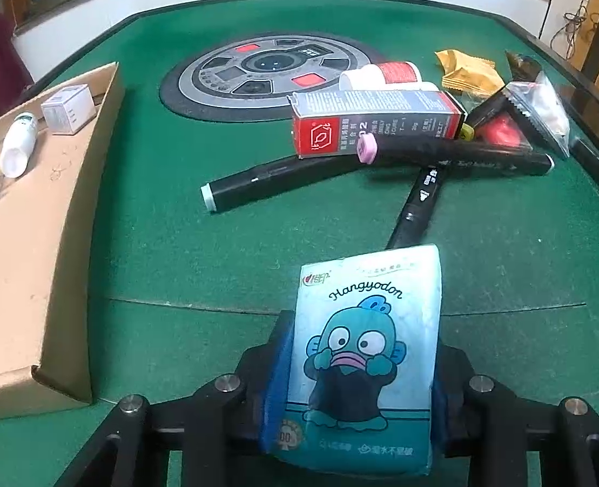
camera distance: the tissue pack at <363, 357> less than pixel <94, 300>? Yes.
In this picture, how far from the camera is pixel <240, 304> (mm)? A rough figure will do. Tell me briefly. Judging by eye, pixel <240, 304> is 138 millimetres from the camera.
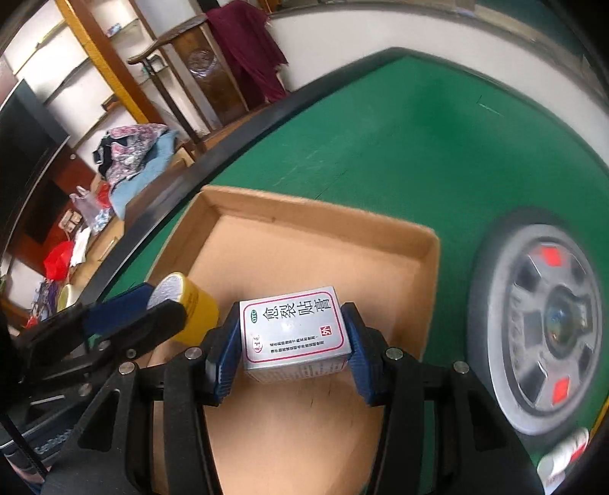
camera distance: pixel <330, 221> less than pixel <172, 295>? No.
In this picture, how far from the camera is the cardboard tray at <429, 262> (mm)? A rough figure will do. Answer in a sentence. Judging by eye, the cardboard tray at <429, 262> is 125 millimetres from the camera.
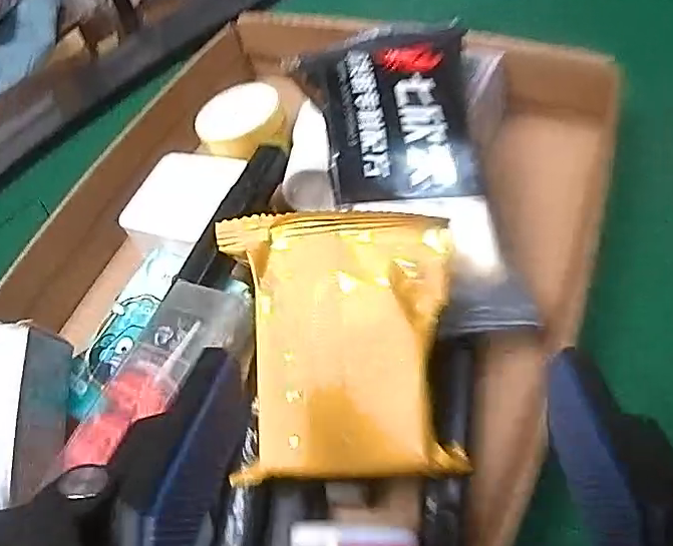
camera distance: the cardboard tray at <552, 188> less than the gold packet at <352, 349>? No.
In this picture, how far from the camera is the black packet at <402, 127> (mm)? A rough figure will do. Answer in a sentence. Judging by eye, the black packet at <402, 127> is 209 millimetres from the camera.
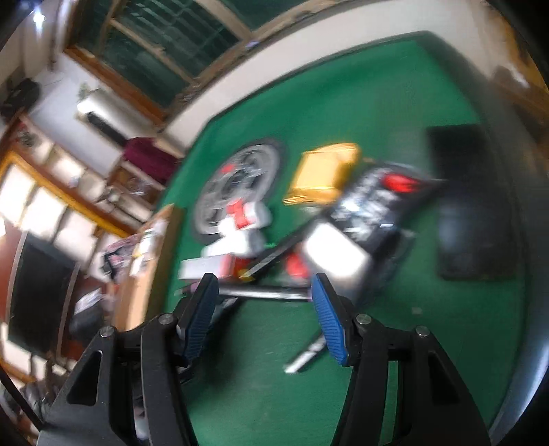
camera distance: the yellow packet at <322, 175> less than the round grey dial at <237, 185>? Yes.
In this picture, how far from the camera is pixel <337, 115> (mm)? A rough figure will do. Tell me briefly. Judging by eye, pixel <337, 115> is 272 millimetres from the camera.
